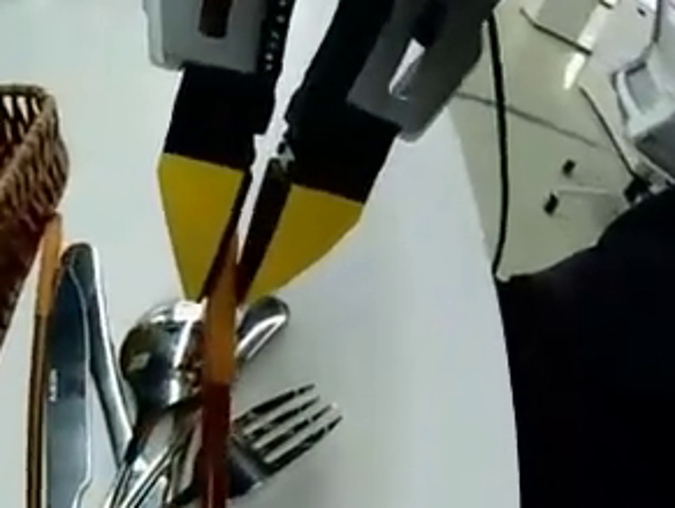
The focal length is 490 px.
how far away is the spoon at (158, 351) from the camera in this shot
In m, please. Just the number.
0.196

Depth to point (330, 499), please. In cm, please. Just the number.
18.4

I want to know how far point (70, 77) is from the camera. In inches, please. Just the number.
12.1

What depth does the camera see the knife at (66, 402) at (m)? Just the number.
0.172

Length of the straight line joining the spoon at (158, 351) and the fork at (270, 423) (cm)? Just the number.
5.7

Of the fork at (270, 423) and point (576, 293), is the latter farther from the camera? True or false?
true

